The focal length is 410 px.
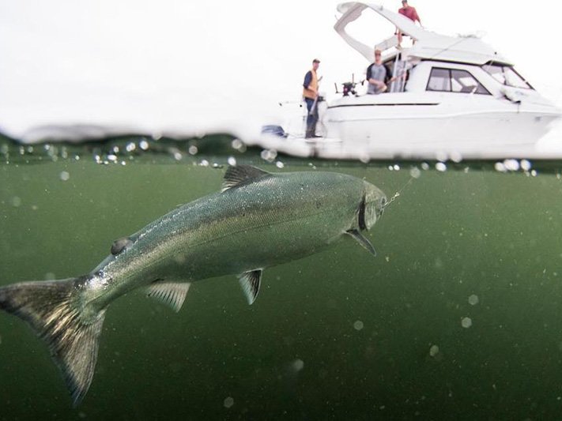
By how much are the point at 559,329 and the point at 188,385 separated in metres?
28.1

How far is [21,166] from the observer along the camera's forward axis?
447 inches

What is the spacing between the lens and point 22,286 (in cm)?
301

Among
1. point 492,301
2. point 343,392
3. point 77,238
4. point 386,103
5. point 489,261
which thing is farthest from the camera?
point 489,261

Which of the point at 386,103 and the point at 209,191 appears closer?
the point at 386,103

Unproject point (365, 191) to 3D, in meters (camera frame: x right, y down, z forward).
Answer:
(0.83, -0.19, 3.99)

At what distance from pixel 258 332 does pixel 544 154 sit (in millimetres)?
10686

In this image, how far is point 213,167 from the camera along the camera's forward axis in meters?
12.2

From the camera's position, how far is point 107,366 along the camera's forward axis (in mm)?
18587

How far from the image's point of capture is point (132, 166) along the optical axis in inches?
475

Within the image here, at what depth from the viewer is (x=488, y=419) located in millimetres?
13061

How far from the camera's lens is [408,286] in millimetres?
18048

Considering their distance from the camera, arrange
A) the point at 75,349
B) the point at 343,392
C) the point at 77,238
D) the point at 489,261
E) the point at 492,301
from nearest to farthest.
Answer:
the point at 75,349 → the point at 343,392 → the point at 77,238 → the point at 492,301 → the point at 489,261

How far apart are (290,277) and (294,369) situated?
137 inches

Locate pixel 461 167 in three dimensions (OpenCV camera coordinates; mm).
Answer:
(5532, -1333, 12370)

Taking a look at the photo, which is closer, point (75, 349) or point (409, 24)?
point (75, 349)

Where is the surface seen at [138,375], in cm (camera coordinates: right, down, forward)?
(-436, 507, 1260)

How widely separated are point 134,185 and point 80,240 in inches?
124

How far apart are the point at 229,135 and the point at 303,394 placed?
27.1ft

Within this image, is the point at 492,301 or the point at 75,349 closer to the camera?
the point at 75,349

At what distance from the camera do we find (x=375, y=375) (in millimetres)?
14450

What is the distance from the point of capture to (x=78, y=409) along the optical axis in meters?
12.3

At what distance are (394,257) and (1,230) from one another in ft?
55.6
